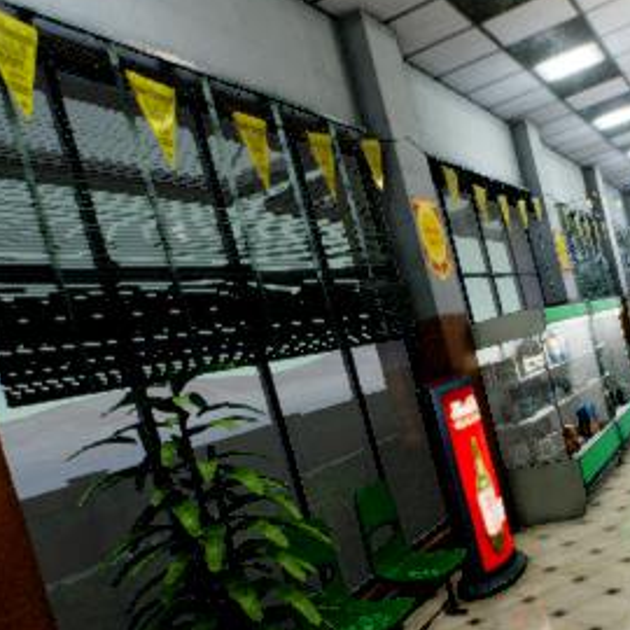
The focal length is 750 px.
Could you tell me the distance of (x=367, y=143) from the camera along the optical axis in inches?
251

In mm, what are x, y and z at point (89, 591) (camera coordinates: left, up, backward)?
(1200, -1539, -4175)

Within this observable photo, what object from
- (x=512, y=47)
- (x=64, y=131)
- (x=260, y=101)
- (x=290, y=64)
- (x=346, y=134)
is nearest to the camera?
(x=64, y=131)

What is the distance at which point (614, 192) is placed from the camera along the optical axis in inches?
749

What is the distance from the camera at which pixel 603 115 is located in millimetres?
12071

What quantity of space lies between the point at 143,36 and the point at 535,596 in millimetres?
4438

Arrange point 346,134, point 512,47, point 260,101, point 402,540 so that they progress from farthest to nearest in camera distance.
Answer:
point 512,47, point 346,134, point 260,101, point 402,540

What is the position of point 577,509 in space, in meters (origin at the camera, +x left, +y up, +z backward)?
(-2.57, -1.90, -6.76)

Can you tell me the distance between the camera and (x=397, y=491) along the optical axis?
6263 millimetres

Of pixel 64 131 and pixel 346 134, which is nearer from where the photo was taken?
pixel 64 131

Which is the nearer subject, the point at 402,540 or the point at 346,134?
the point at 402,540

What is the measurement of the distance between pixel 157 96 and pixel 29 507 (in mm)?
10233

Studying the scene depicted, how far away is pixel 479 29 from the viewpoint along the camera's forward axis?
7.91m

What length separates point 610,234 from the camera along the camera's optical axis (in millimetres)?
15516

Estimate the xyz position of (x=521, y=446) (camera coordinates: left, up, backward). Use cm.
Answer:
(-214, -136, -730)

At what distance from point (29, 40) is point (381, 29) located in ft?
14.2

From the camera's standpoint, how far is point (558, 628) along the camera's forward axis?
4.34 meters

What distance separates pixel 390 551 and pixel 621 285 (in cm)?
1214

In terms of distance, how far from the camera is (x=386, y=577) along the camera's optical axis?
474 centimetres

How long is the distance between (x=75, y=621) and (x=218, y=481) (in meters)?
1.04

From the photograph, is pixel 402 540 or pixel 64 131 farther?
pixel 402 540

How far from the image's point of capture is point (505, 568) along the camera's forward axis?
5.56m

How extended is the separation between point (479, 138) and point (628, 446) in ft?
14.8
